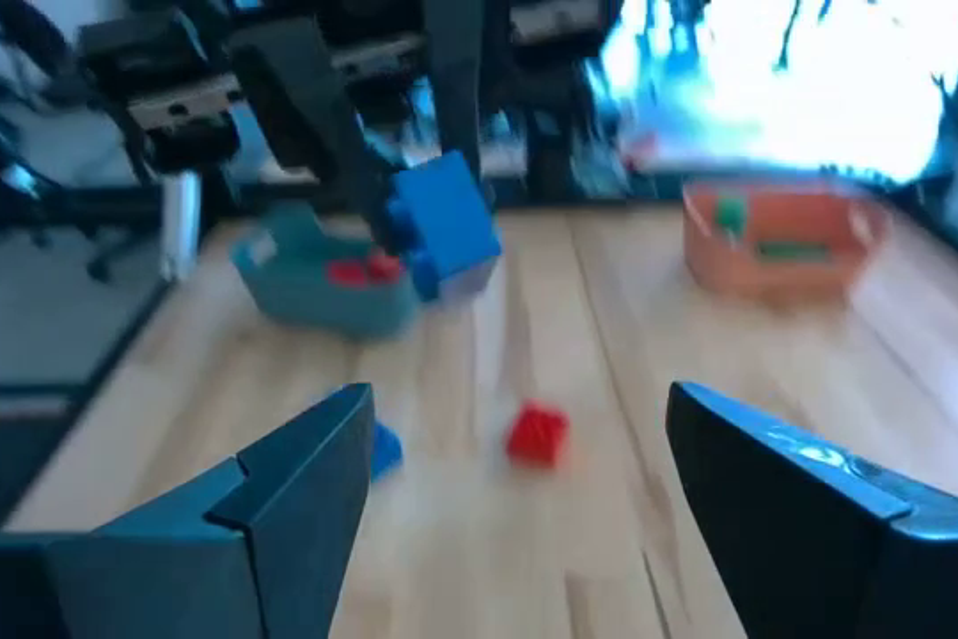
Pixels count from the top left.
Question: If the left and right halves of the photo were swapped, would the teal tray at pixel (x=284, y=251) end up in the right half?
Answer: yes

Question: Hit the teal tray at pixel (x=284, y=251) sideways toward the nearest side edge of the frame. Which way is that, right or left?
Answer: left

